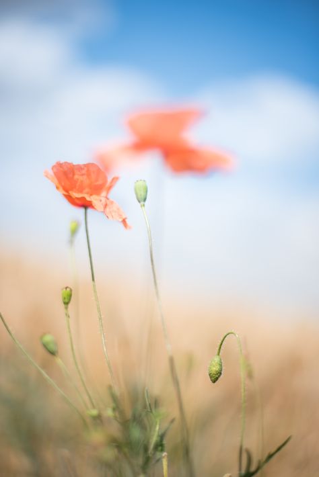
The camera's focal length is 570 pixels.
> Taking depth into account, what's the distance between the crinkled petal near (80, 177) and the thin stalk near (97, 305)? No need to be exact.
About 10 centimetres
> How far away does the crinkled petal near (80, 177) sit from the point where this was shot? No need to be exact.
About 40 centimetres
